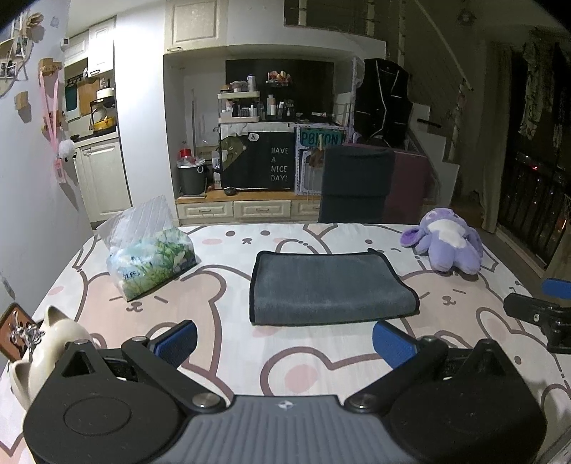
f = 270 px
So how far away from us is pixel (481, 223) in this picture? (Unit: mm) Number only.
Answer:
2400
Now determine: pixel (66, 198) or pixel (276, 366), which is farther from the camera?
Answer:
pixel (66, 198)
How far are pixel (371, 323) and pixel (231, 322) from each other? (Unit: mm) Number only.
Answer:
233
